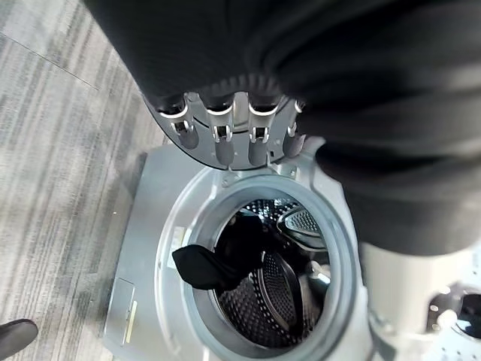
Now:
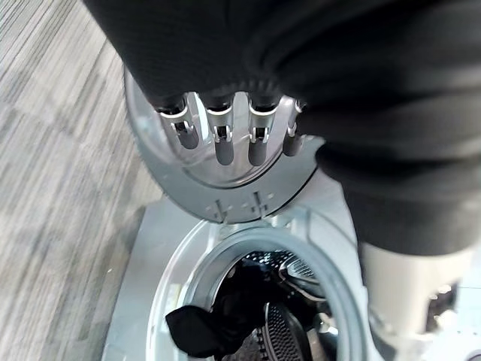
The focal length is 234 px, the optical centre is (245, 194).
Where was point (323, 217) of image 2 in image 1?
hidden
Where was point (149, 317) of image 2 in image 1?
[155, 254]
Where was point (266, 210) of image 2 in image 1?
[272, 157]
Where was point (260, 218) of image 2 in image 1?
[265, 165]
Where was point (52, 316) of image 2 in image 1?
[63, 250]
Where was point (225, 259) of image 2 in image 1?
[228, 205]
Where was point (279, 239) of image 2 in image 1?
[283, 187]
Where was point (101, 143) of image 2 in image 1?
[97, 80]
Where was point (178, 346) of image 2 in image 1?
[183, 278]
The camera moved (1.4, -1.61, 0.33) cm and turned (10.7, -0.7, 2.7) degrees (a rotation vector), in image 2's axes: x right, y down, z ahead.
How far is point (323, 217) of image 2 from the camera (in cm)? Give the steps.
Match in image 1: hidden, so can't triangulate
Depth ~ 36.9 cm
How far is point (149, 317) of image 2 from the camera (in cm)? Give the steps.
Match in image 1: (155, 254)
Lens distortion: small
With the camera's turn undone = (155, 254) rotated by (-10.7, 0.7, -2.7) degrees = (156, 308)
Parallax in y = 308 - 317 = -9 px, too small to triangulate
Depth ~ 49.2 cm
